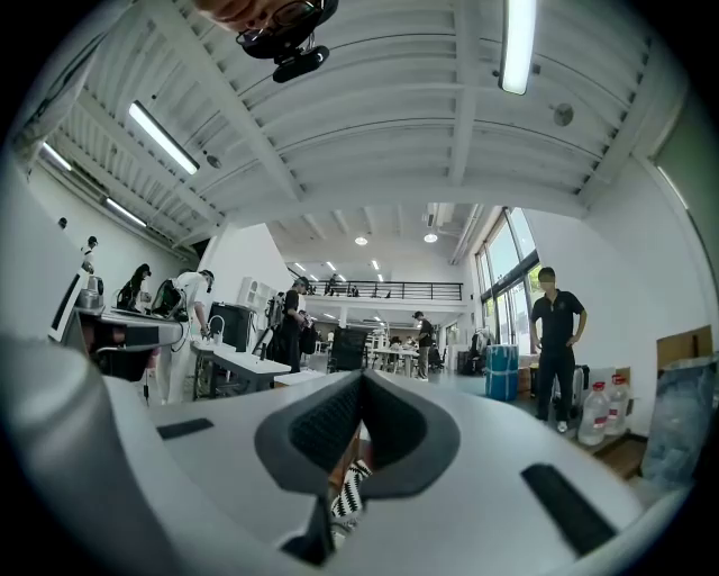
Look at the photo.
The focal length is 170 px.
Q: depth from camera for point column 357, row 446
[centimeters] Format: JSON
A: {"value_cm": 107.9}
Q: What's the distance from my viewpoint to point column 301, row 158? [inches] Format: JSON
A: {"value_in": 63.6}
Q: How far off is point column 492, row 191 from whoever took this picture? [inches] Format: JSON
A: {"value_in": 57.6}
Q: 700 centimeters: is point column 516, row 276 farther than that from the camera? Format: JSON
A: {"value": false}
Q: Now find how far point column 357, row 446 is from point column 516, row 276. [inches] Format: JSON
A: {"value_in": 192.1}
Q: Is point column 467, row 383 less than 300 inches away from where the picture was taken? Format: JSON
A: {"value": true}
